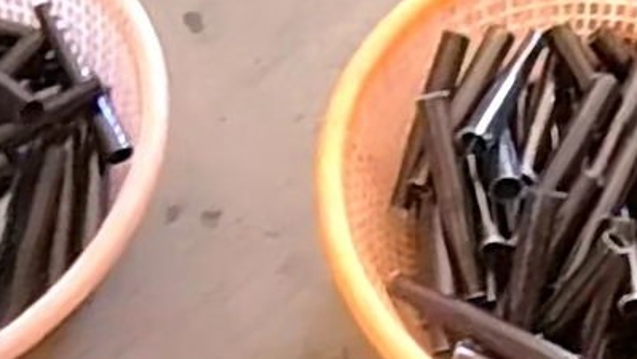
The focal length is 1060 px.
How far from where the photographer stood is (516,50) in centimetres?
82.6

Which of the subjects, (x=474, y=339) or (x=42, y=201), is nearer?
(x=474, y=339)

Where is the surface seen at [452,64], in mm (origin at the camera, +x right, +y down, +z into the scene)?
(104, -89, 810)

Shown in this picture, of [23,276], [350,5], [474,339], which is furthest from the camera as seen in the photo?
[350,5]

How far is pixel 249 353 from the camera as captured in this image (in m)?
0.79

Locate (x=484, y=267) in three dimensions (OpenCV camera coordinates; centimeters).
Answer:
(11.9, 6.3, 74.9)

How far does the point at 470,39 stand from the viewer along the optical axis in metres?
0.81

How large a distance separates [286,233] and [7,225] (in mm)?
201

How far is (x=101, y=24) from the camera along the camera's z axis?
84.0cm

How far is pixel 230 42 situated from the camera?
933mm

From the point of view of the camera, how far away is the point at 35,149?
812 mm

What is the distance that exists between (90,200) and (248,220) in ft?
0.39

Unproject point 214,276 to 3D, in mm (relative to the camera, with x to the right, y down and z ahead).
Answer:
(-78, 74, 817)

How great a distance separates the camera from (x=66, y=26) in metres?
0.86

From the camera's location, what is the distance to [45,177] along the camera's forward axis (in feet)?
2.66

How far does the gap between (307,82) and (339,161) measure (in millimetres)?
194

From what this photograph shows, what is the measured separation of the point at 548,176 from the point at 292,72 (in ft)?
0.87

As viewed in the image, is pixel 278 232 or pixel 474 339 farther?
pixel 278 232

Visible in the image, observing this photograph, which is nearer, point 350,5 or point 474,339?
point 474,339

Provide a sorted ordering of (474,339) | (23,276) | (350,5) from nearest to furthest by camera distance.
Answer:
(474,339) < (23,276) < (350,5)

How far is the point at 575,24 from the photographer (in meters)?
0.83

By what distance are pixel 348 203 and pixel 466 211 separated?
0.09 m

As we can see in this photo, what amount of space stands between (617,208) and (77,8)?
446mm
